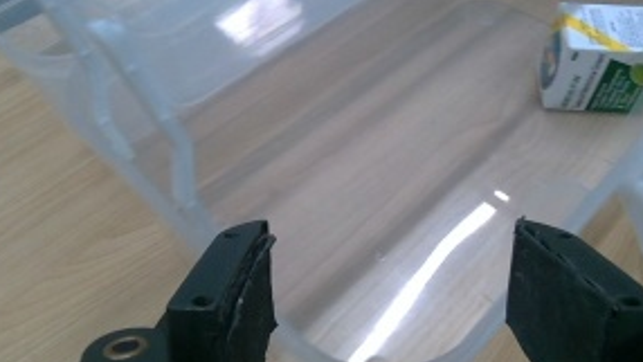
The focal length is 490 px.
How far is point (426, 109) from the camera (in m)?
0.319
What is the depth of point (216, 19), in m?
0.385
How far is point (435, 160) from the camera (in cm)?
29.5
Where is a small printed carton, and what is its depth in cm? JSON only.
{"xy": [605, 59], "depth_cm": 27.2}
